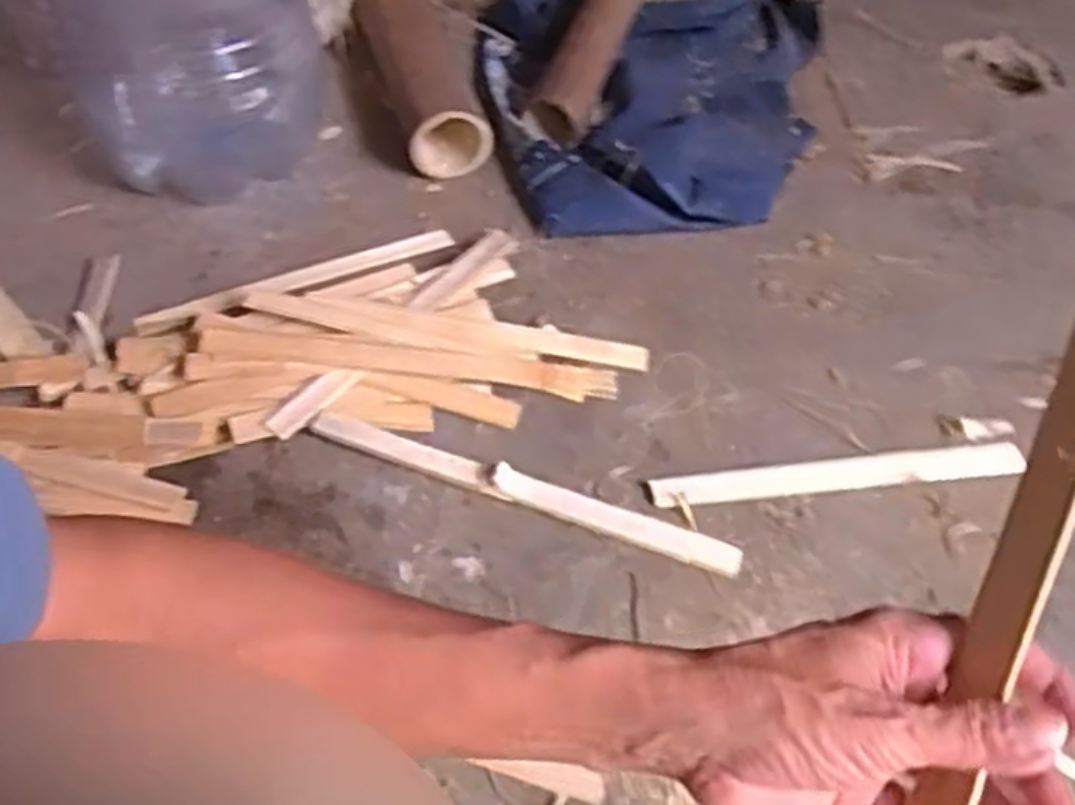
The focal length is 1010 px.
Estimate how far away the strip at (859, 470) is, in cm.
81.4
